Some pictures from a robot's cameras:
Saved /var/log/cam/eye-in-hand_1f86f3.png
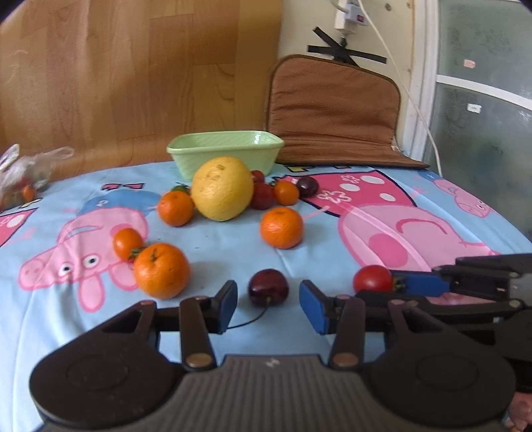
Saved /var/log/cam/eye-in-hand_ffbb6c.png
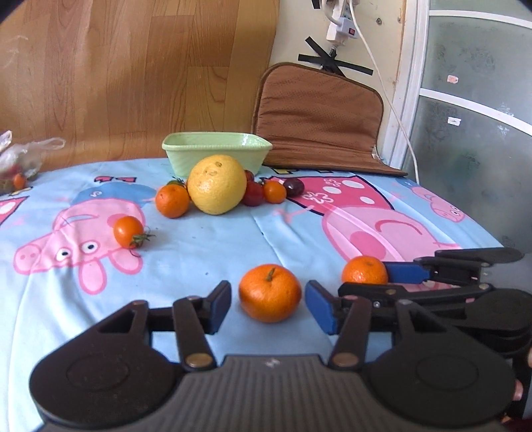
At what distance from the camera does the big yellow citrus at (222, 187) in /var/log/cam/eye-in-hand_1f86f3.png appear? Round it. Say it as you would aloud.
Twenty-three centimetres
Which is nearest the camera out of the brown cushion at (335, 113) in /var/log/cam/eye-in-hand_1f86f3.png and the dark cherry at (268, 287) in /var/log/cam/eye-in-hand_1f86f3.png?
The dark cherry
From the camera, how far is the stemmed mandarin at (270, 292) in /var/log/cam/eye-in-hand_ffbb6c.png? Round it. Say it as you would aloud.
Fourteen centimetres
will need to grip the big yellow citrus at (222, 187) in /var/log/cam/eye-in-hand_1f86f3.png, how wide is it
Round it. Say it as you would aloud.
Six centimetres
